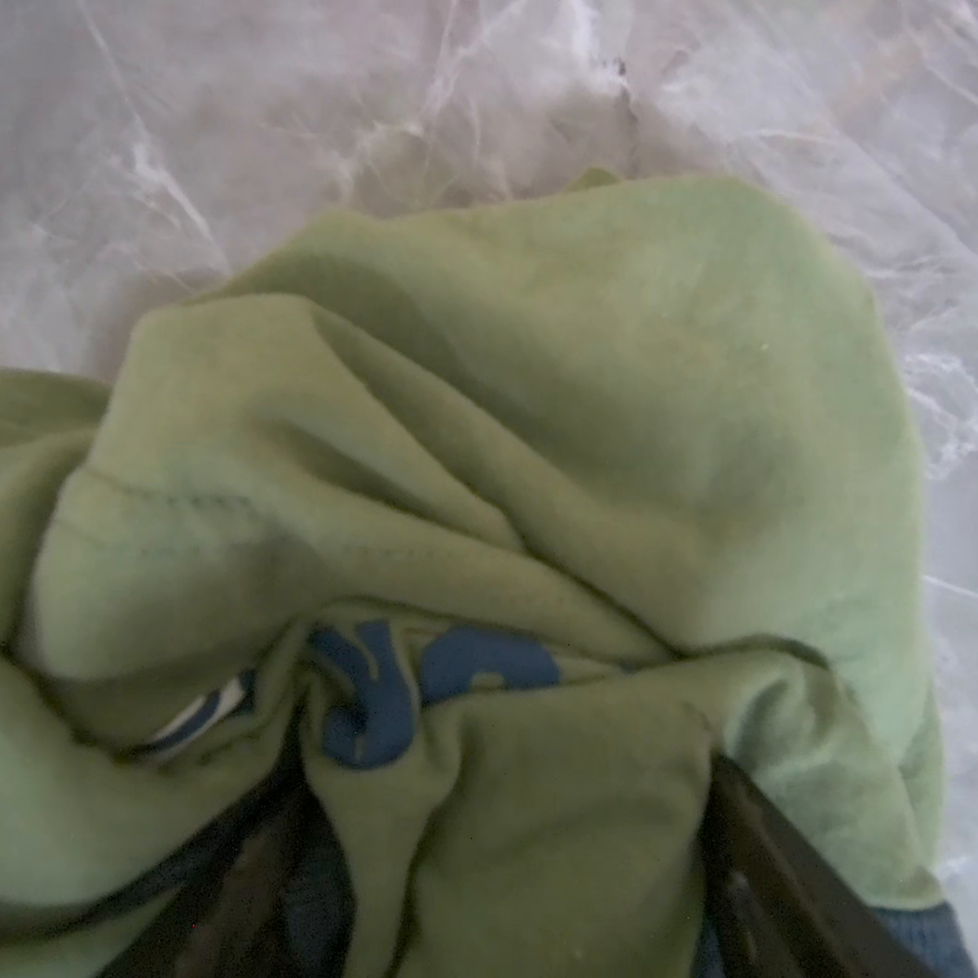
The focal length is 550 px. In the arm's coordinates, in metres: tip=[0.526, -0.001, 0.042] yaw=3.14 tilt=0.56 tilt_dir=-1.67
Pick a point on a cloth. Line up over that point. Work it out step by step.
Cloth: pixel (500, 480)
Going straight down, the gripper lands at: (497, 736)
Error right in the image ≈ -0.002 m
Error up in the image ≈ 0.050 m
Image right, in the arm's axes = (cos(yaw), sin(yaw)) = (cos(3.14), sin(3.14)) = (-1.000, 0.002)
Image up, in the arm's axes = (-sin(yaw), cos(yaw)) = (-0.002, -1.000)
Move = error right × image right + error up × image up = -0.002 × (-1.000, 0.002) + 0.050 × (-0.002, -1.000) = (0.002, -0.050) m
Target = tip + move = (0.526, -0.001) + (0.002, -0.050) = (0.528, -0.051) m
Length of the move = √(0.002² + (-0.050)²) = 0.050 m
Lined up to begin with (within 0.02 m)? 0.050 ≥ 0.02, so no
